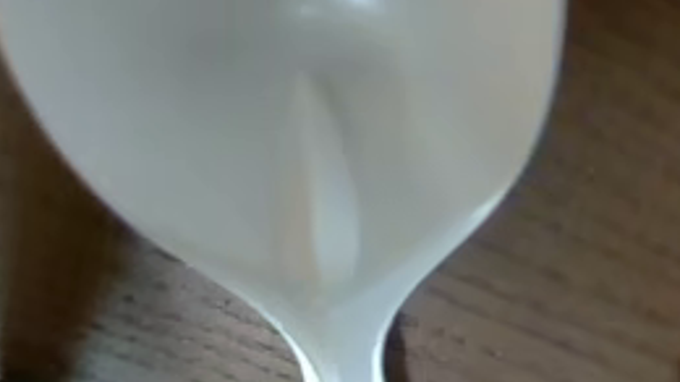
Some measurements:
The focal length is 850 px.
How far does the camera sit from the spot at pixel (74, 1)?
approximately 6.4 cm
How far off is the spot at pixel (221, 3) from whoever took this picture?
approximately 6.5 cm
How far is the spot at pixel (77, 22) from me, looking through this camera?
approximately 6.5 cm
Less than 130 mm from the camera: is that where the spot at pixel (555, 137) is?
yes
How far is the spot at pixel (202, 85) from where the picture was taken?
approximately 6.8 cm
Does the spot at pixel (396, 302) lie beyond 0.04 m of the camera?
yes
